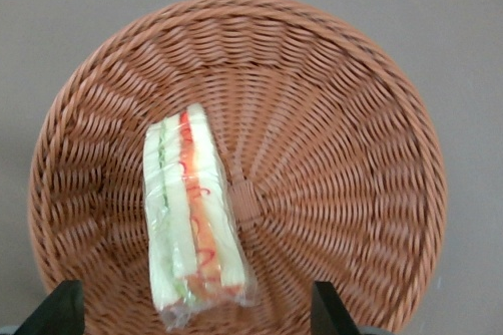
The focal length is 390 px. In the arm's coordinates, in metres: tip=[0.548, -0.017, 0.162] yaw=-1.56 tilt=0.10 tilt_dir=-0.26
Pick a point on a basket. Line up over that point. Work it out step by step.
Basket: at (336, 116)
Spot straight below the gripper: (203, 258)
Offset right in the picture ≈ 0.102 m
Offset up in the picture ≈ 0.077 m
Picture right, in the arm's axes = (cos(yaw), sin(yaw)) = (cos(-1.56), sin(-1.56)) = (0.011, -1.000)
Picture up, in the arm's axes = (-sin(yaw), cos(yaw)) = (1.000, 0.011)
Move = offset right × picture right + offset up × picture up = 0.102 × (0.011, -1.000) + 0.077 × (1.000, 0.011) = (0.078, -0.101) m
Goal = tip + move = (0.548, -0.017) + (0.078, -0.101) = (0.626, -0.118) m
Distance to move = √(0.078² + (-0.101)²) = 0.128 m
Lined up to begin with (within 0.02 m)? 0.128 ≥ 0.02, so no
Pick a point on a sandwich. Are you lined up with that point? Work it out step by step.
Sandwich: at (192, 214)
Spot straight below the gripper: (203, 258)
Offset right in the picture ≈ -0.007 m
Offset up in the picture ≈ 0.019 m
Picture right, in the arm's axes = (cos(yaw), sin(yaw)) = (cos(-1.56), sin(-1.56)) = (0.011, -1.000)
Picture up, in the arm's axes = (-sin(yaw), cos(yaw)) = (1.000, 0.011)
Move = offset right × picture right + offset up × picture up = -0.007 × (0.011, -1.000) + 0.019 × (1.000, 0.011) = (0.019, 0.007) m
Goal = tip + move = (0.548, -0.017) + (0.019, 0.007) = (0.567, -0.010) m
Distance to move = √(0.019² + 0.007²) = 0.02025 m
Lined up (within 0.02 m)? 0.02025 ≥ 0.02, so no
